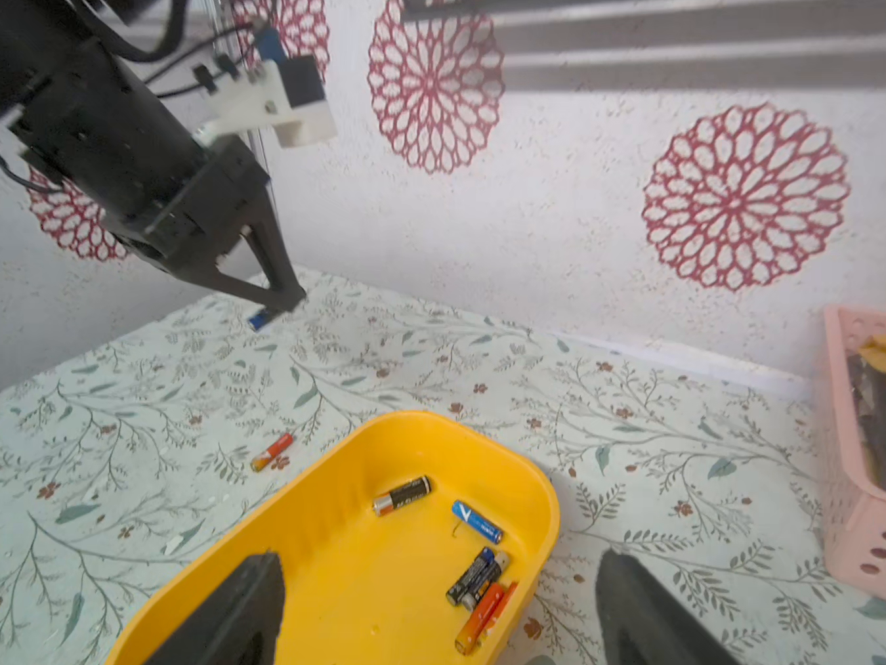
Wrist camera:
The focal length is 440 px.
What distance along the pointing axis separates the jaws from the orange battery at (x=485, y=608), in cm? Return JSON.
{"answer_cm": 12.0}
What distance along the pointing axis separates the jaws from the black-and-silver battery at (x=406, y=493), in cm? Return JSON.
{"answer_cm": 20.6}
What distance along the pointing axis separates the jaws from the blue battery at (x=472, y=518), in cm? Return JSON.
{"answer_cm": 18.3}
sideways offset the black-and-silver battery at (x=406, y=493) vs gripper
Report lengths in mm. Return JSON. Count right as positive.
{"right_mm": -28}
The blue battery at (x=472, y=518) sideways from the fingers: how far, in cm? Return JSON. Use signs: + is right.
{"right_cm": 2.4}
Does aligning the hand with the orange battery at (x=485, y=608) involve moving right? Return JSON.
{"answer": true}
